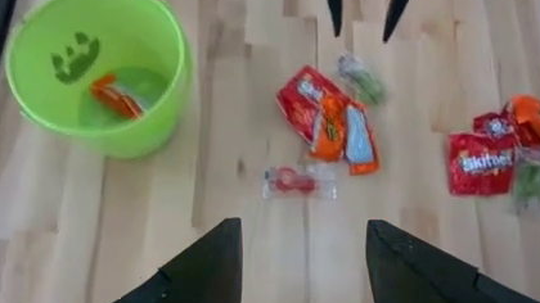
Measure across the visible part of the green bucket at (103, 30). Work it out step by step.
Physical size ≈ 15.2 cm
Endpoints: (20, 26), (186, 99)
Size in pixels = sqrt((186 - 20)^2 + (99 - 26)^2) = 181 px
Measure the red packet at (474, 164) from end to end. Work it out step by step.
Physical size ≈ 7.2 cm
Endpoints: (447, 163), (513, 166)
Size in pixels = sqrt((513 - 447)^2 + (166 - 163)^2) = 66 px
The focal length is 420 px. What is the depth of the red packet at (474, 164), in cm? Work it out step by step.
Depth = focal length * physical size / size in pixels = 420 * 7.2 / 66 = 45.8 cm
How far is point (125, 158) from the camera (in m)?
0.440
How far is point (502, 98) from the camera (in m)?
0.500
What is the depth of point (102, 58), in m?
0.445
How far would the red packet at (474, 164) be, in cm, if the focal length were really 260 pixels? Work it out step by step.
Depth = focal length * physical size / size in pixels = 260 * 7.2 / 66 = 28.4 cm
